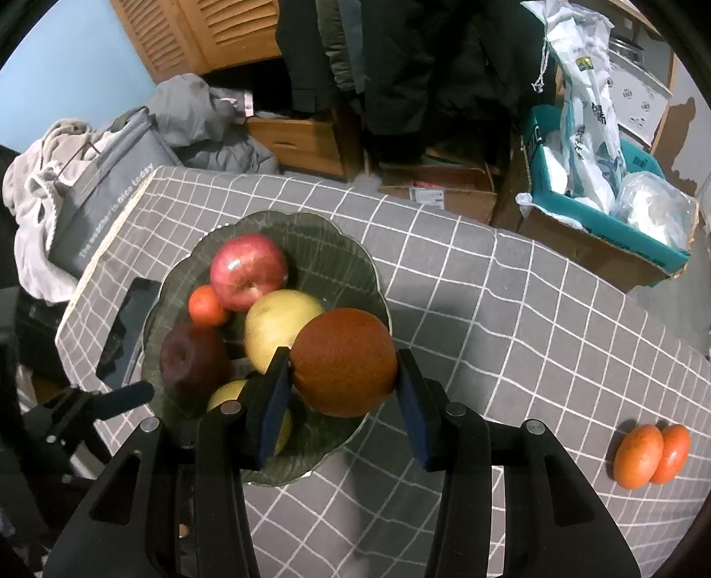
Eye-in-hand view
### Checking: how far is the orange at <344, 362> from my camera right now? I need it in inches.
3.9 in

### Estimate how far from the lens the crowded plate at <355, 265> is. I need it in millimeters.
244 mm

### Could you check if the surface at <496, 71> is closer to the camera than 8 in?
No

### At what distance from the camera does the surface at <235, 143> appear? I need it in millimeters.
706 mm

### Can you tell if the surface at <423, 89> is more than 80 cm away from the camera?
No

